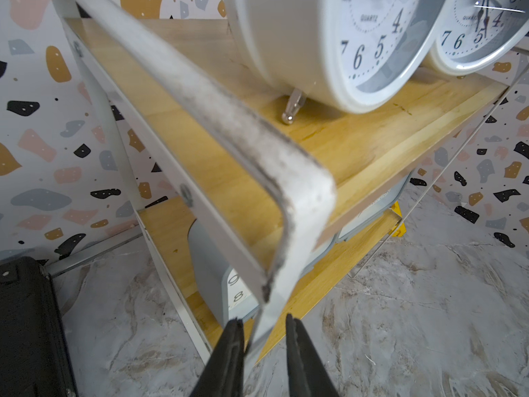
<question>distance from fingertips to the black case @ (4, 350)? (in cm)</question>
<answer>33.2 centimeters</answer>
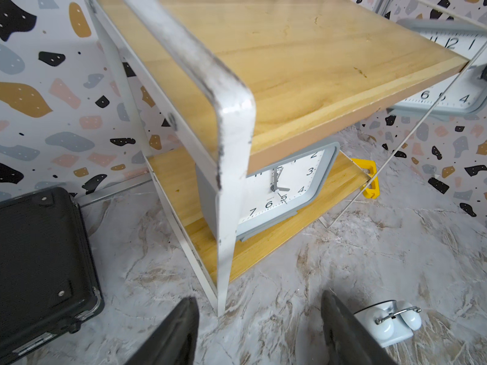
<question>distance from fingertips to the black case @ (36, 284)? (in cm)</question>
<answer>34.2 centimeters</answer>
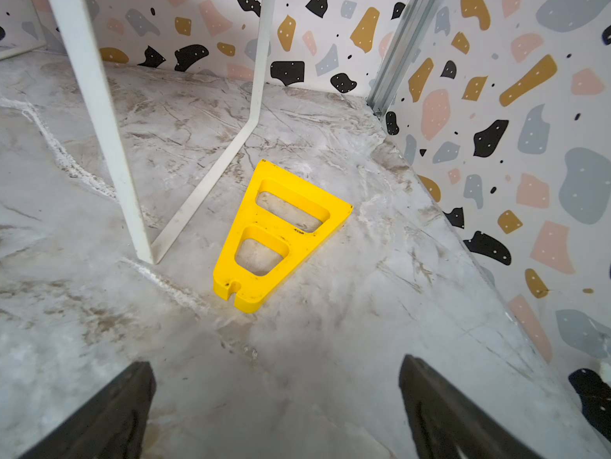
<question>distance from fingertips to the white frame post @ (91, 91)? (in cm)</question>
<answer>11.8 centimeters</answer>
